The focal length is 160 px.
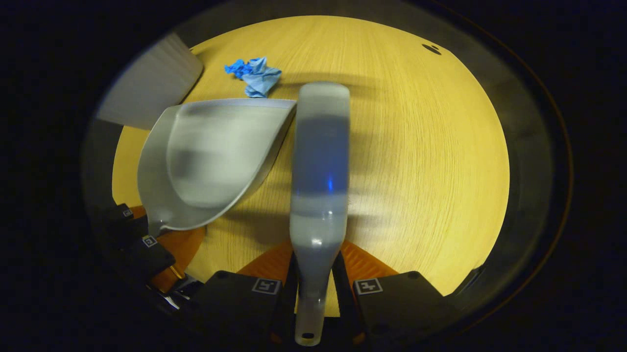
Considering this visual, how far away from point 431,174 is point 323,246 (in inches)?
6.04

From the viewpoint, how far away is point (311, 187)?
0.082 metres

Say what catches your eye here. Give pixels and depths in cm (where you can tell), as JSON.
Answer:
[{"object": "bin", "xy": [151, 83]}, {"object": "dustpan", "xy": [210, 161], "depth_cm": 17.6}, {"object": "small grey broom", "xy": [320, 165], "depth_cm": 8.0}, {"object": "blue paper", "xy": [254, 74]}]

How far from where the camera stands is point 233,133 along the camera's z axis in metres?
0.172

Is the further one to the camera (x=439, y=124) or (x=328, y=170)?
(x=439, y=124)

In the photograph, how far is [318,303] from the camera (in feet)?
0.341

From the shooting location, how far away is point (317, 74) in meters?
0.154

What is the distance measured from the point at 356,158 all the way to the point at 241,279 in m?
0.153

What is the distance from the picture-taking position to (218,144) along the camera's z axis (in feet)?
0.573

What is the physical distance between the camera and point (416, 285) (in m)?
0.058

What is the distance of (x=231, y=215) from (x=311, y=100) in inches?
6.73

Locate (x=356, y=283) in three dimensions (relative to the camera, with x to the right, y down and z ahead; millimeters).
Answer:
(24, 55, 69)

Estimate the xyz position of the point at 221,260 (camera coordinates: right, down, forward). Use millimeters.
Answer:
(-132, 116, 192)

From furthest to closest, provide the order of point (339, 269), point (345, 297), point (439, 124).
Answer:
point (439, 124)
point (339, 269)
point (345, 297)

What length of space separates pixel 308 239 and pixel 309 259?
0.057 feet

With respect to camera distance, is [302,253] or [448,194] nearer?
[302,253]

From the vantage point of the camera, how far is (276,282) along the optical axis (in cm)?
7.1

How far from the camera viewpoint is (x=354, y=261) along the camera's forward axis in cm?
9.8
